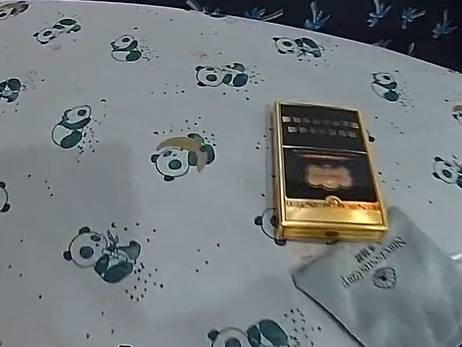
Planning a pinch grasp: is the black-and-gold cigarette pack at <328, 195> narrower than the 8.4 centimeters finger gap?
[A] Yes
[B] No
[A] Yes
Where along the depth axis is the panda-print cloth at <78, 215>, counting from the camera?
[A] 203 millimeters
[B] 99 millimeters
[A] 203 millimeters
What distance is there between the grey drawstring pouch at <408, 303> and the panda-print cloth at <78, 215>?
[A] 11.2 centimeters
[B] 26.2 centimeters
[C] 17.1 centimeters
[C] 17.1 centimeters
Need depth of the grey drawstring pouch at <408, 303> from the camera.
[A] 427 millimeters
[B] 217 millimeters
[B] 217 millimeters
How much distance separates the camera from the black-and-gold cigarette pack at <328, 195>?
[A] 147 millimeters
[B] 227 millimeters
[B] 227 millimeters
